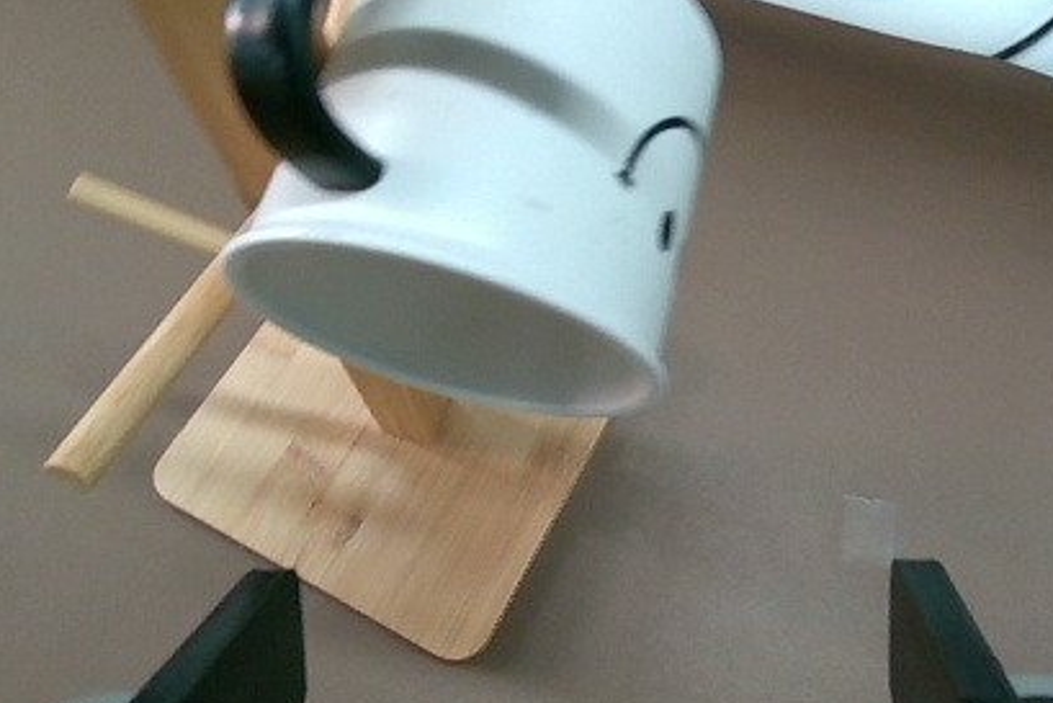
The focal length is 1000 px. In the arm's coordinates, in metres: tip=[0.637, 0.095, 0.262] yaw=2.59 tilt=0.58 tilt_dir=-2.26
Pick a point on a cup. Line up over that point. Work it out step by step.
Cup: at (493, 217)
Spot straight below the gripper: (587, 677)
Gap right in the image ≈ -0.020 m
Gap up in the image ≈ 0.062 m
Image right, in the arm's axes = (cos(yaw), sin(yaw)) = (cos(2.59), sin(2.59)) = (-0.852, 0.524)
Image up, in the arm's axes = (-sin(yaw), cos(yaw)) = (-0.524, -0.852)
Move = gap right × image right + gap up × image up = -0.020 × (-0.852, 0.524) + 0.062 × (-0.524, -0.852) = (-0.015, -0.063) m
New position = tip + move = (0.637, 0.095) + (-0.015, -0.063) = (0.622, 0.032) m
Distance to move = √((-0.015)² + (-0.063)²) = 0.065 m
Lined up before moving (within 0.02 m)? 0.065 ≥ 0.02, so no
